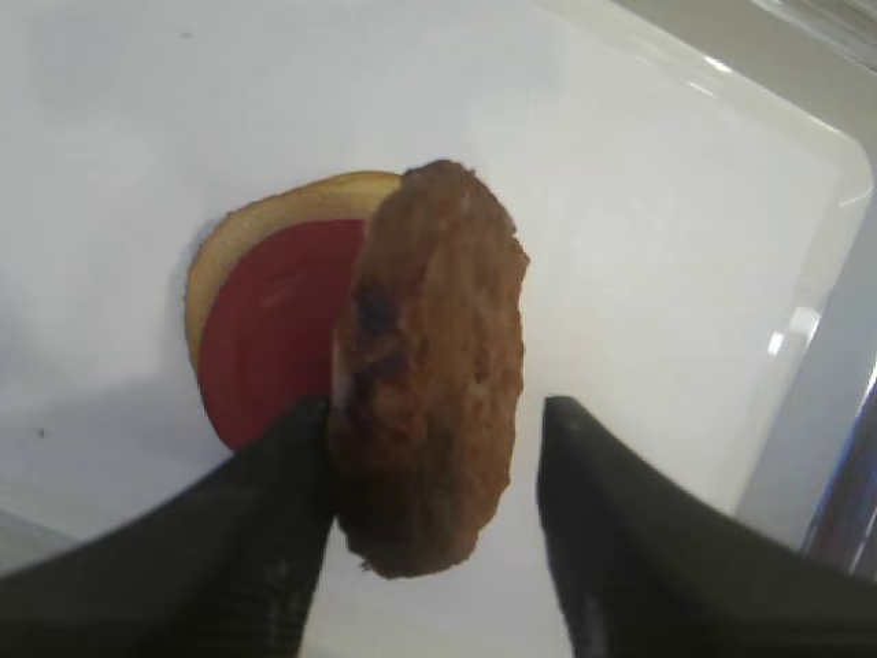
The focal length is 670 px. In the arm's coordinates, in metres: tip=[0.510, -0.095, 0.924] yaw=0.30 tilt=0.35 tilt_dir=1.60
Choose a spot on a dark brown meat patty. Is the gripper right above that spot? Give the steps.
Dark brown meat patty: pixel (430, 370)
Spot straight below the gripper: (439, 445)
Gap right in the picture ≈ -0.004 m
Gap up in the picture ≈ 0.016 m
Picture right, in the arm's axes = (cos(yaw), sin(yaw)) = (cos(0.30), sin(0.30)) = (0.955, 0.296)
Picture up, in the arm's axes = (-sin(yaw), cos(yaw)) = (-0.296, 0.955)
Move = gap right · picture right + gap up · picture up = -0.004 · (0.955, 0.296) + 0.016 · (-0.296, 0.955) = (-0.009, 0.014) m
New position = tip + move = (0.510, -0.095) + (-0.009, 0.014) = (0.501, -0.081) m
Length of the move = √((-0.009)² + 0.014²) = 0.017 m
Lined up (within 0.02 m)? 0.017 < 0.02, so yes
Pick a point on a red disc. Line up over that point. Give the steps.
Red disc: pixel (274, 343)
Spot straight below the gripper: (439, 445)
Gap right in the picture ≈ -0.039 m
Gap up in the picture ≈ 0.012 m
Picture right, in the arm's axes = (cos(yaw), sin(yaw)) = (cos(0.30), sin(0.30)) = (0.955, 0.296)
Picture up, in the arm's axes = (-sin(yaw), cos(yaw)) = (-0.296, 0.955)
Move = gap right · picture right + gap up · picture up = -0.039 · (0.955, 0.296) + 0.012 · (-0.296, 0.955) = (-0.041, 0.000) m
New position = tip + move = (0.510, -0.095) + (-0.041, 0.000) = (0.469, -0.095) m
Length of the move = √((-0.041)² + 0.000²) = 0.041 m
Lined up before moving (within 0.02 m)? 0.041 ≥ 0.02, so no
